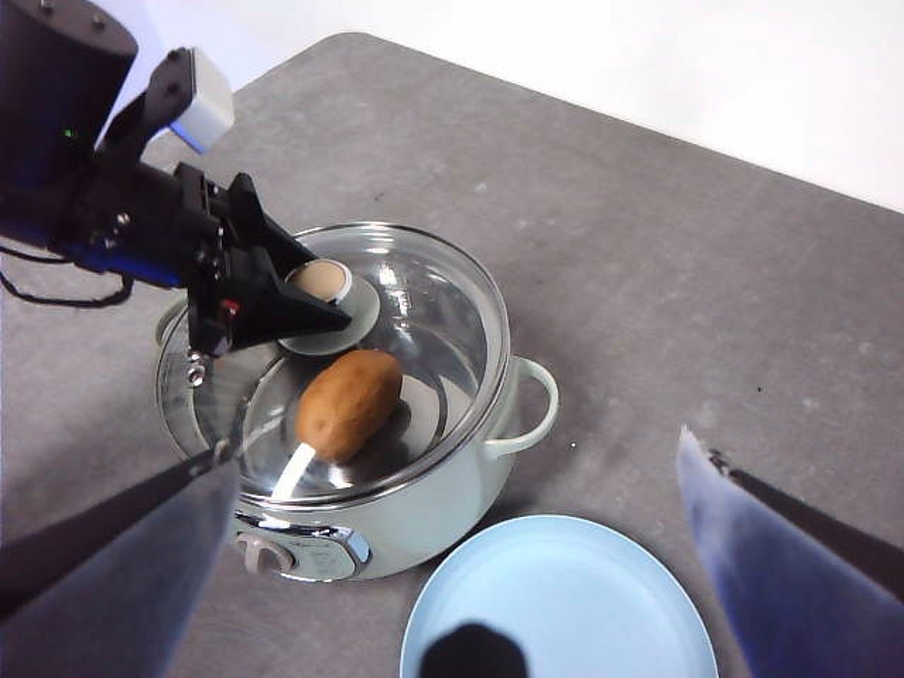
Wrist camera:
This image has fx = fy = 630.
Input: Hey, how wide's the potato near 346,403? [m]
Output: 0.060 metres.
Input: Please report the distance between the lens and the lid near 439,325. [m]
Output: 0.511 metres.
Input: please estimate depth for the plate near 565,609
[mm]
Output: 446 millimetres.
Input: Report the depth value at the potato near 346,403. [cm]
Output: 45.3 centimetres.
